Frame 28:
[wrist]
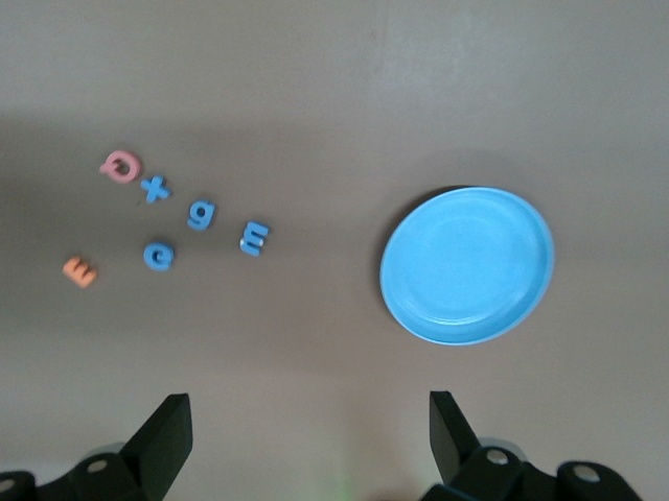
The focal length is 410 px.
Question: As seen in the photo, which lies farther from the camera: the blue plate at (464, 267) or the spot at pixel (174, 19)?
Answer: the blue plate at (464, 267)

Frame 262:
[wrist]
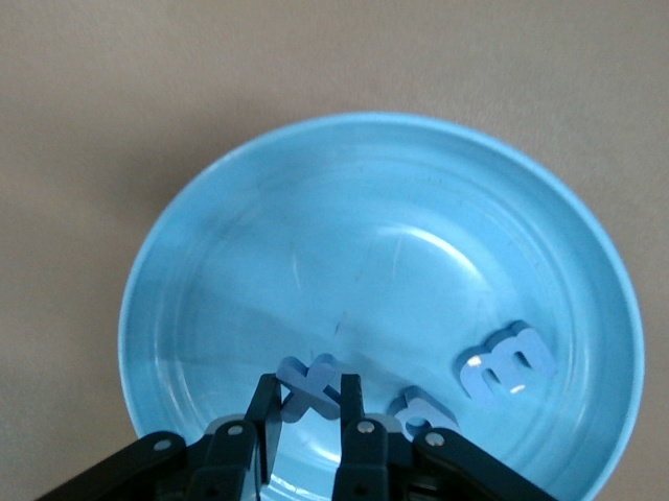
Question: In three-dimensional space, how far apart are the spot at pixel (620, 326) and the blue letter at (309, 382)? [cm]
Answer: roughly 11.3 cm

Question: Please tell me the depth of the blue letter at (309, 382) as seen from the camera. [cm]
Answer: roughly 14.8 cm

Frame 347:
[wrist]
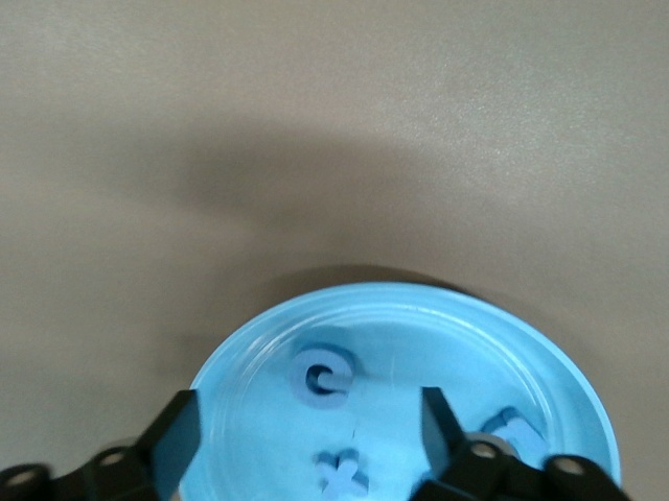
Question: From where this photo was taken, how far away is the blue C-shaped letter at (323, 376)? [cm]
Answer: roughly 19.2 cm

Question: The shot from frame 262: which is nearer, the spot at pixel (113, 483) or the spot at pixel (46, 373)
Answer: the spot at pixel (113, 483)

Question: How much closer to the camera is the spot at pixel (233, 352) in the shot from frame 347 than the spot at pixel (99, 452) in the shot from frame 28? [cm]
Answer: 39.2 cm

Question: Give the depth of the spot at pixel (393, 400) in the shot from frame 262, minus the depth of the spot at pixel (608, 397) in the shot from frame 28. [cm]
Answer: -38.8 cm

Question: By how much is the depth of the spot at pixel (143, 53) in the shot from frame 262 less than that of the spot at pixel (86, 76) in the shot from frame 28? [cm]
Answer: 24.2 cm

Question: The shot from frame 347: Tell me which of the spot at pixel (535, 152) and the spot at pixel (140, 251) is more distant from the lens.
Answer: the spot at pixel (140, 251)

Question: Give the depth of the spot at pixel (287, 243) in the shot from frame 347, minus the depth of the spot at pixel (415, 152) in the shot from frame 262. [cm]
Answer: 4.0 cm

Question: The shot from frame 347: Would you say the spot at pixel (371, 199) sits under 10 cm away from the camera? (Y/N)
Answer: N

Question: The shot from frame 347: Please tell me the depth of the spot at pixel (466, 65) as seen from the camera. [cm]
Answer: roughly 15.9 cm

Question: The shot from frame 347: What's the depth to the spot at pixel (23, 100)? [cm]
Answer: roughly 18.1 cm

